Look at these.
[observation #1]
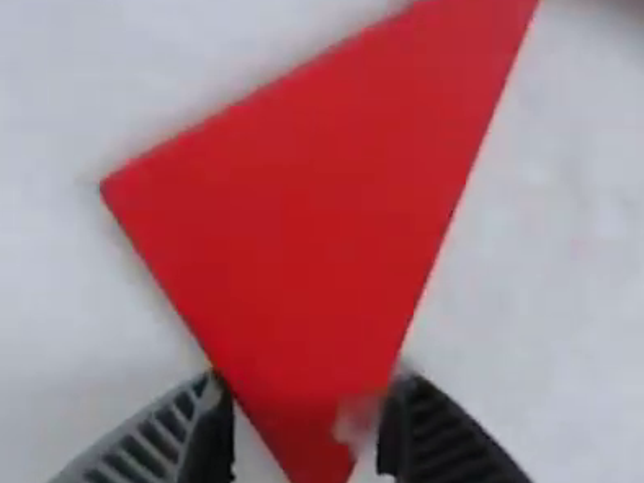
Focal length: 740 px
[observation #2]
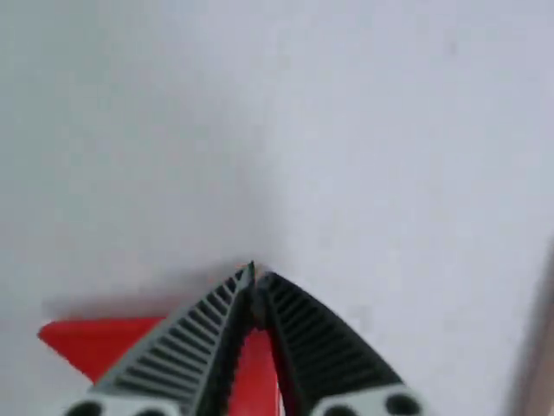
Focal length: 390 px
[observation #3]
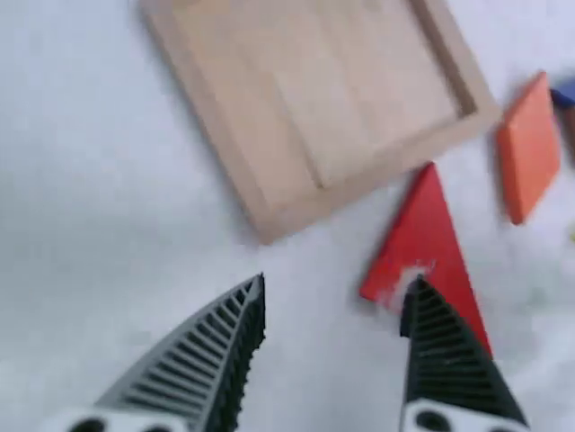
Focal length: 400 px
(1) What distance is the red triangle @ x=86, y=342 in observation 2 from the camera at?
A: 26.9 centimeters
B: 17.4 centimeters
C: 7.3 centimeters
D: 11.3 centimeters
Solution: D
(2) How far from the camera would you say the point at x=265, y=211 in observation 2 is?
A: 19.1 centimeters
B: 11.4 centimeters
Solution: B
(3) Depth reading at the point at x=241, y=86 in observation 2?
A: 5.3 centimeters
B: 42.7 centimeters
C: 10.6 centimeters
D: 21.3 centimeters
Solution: C
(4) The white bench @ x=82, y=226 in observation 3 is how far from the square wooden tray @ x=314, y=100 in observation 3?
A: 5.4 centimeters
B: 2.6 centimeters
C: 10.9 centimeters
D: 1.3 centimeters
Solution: C
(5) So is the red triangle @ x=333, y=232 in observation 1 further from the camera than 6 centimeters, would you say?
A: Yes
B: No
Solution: A
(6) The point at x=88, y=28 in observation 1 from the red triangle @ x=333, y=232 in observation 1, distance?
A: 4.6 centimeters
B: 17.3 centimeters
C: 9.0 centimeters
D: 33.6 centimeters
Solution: A
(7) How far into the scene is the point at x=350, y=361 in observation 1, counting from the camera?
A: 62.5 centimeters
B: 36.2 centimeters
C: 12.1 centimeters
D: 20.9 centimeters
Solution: C
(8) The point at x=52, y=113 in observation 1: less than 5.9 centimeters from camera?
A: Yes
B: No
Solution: B
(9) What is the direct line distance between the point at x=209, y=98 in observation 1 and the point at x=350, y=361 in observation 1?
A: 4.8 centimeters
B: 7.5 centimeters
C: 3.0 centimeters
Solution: A
